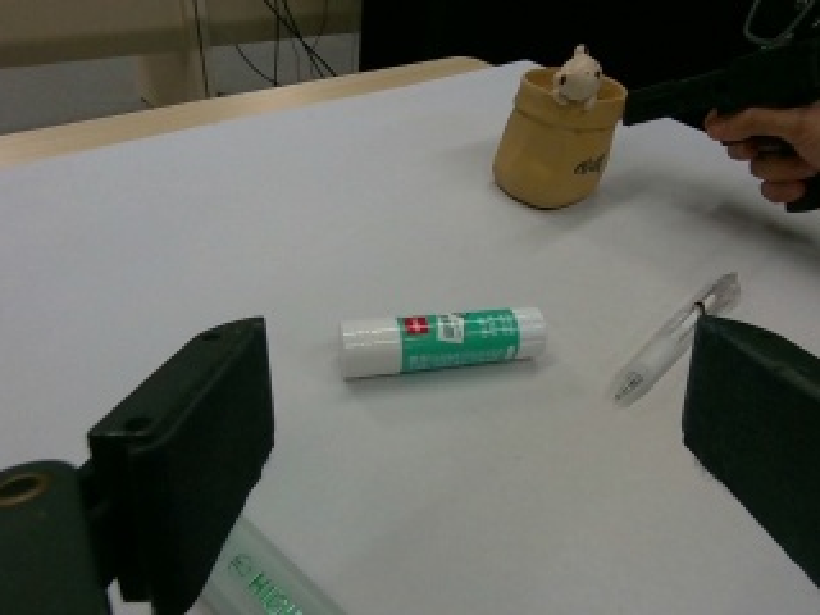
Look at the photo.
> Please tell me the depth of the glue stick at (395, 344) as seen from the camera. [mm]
246mm
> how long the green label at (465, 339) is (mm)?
55mm
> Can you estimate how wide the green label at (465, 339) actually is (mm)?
24mm
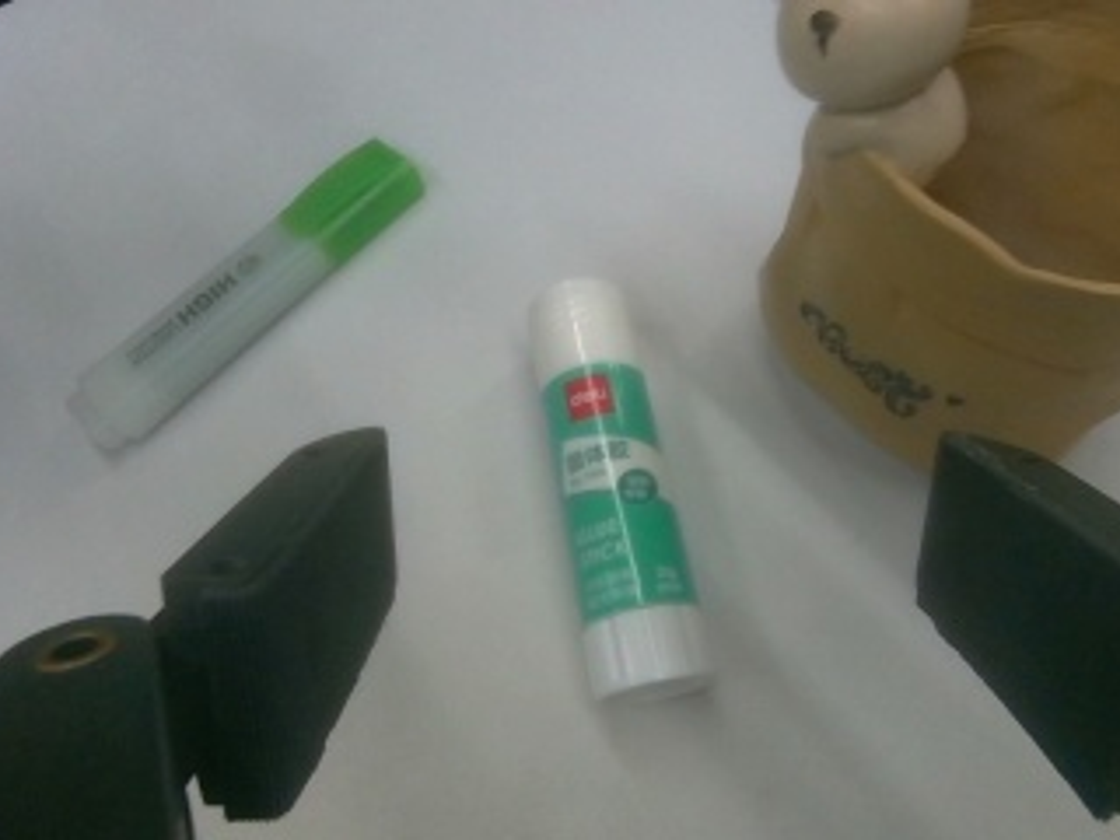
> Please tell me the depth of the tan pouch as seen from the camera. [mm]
118mm
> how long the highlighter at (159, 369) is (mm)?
119mm
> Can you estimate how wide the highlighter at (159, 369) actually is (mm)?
24mm
